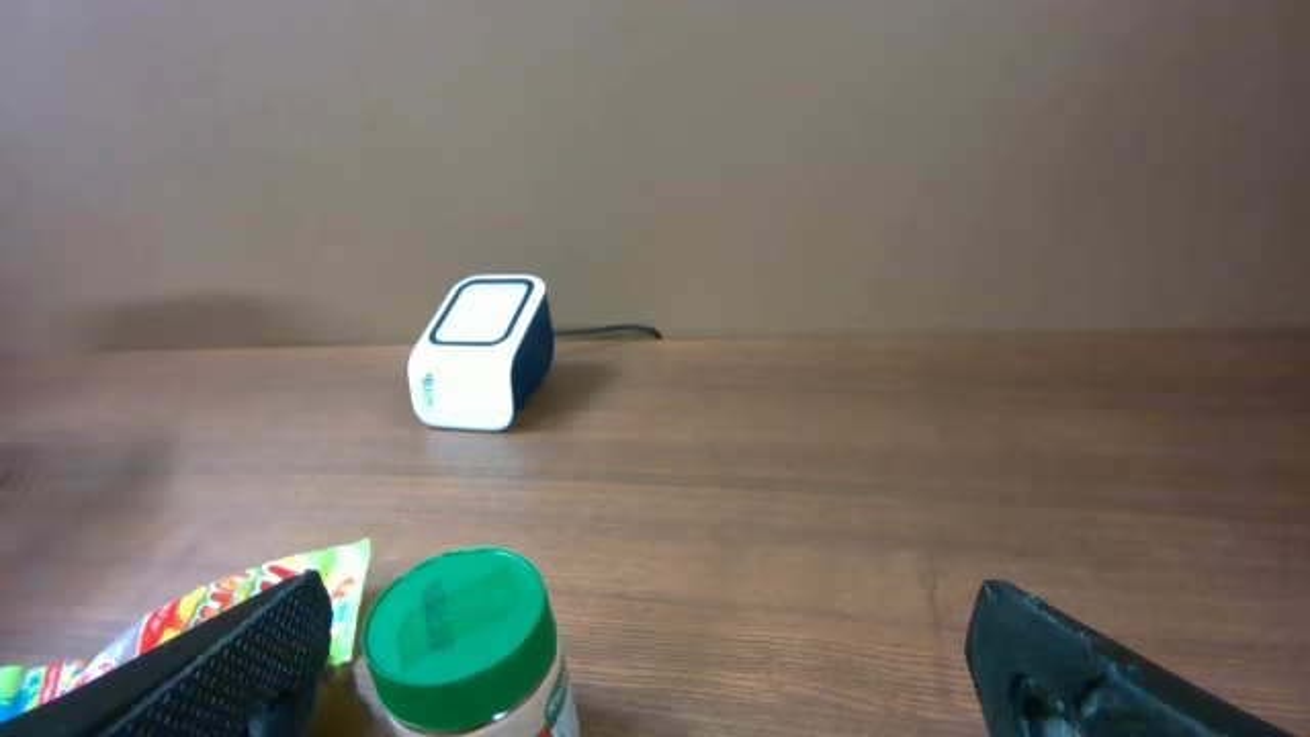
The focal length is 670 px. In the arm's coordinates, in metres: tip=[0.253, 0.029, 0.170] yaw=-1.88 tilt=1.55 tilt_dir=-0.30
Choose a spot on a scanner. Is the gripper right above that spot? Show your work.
Scanner: at (484, 355)
Where the gripper would land: below the image
Error right in the image ≈ -0.141 m
Error up in the image ≈ 0.386 m
Image right, in the arm's axes = (cos(yaw), sin(yaw)) = (cos(-1.88), sin(-1.88)) = (-0.304, -0.953)
Image up, in the arm's axes = (-sin(yaw), cos(yaw)) = (0.953, -0.304)
Move = error right × image right + error up × image up = -0.141 × (-0.304, -0.953) + 0.386 × (0.953, -0.304) = (0.411, 0.017) m
New position = tip + move = (0.253, 0.029) + (0.411, 0.017) = (0.664, 0.046) m
Distance to move = √(0.411² + 0.017²) = 0.411 m
Lined up (within 0.02 m)? 0.411 ≥ 0.02, so no
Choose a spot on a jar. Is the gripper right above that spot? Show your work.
Jar: at (461, 645)
Where the gripper would land: below the image
Error right in the image ≈ -0.071 m
Error up in the image ≈ 0.085 m
Image right, in the arm's axes = (cos(yaw), sin(yaw)) = (cos(-1.88), sin(-1.88)) = (-0.304, -0.953)
Image up, in the arm's axes = (-sin(yaw), cos(yaw)) = (0.953, -0.304)
Move = error right × image right + error up × image up = -0.071 × (-0.304, -0.953) + 0.085 × (0.953, -0.304) = (0.103, 0.042) m
New position = tip + move = (0.253, 0.029) + (0.103, 0.042) = (0.356, 0.071) m
Distance to move = √(0.103² + 0.042²) = 0.111 m
Lined up (within 0.02 m)? 0.111 ≥ 0.02, so no
